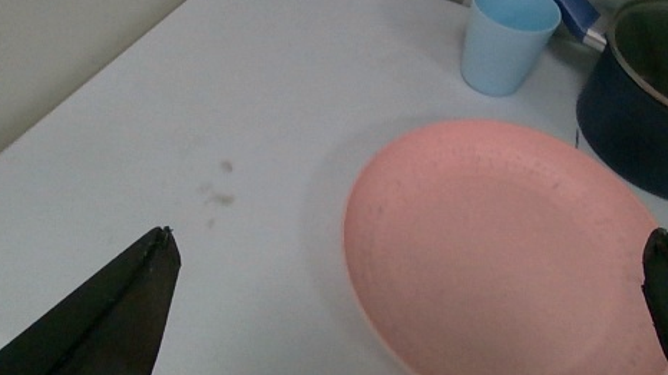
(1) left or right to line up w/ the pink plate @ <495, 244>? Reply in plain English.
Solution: In the photo, the pink plate @ <495, 244> is found to the right of the gripper.
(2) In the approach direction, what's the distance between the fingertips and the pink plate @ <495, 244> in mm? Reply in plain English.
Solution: In the pointing direction, the distance still to close between the jaws and the pink plate @ <495, 244> is 230 mm.
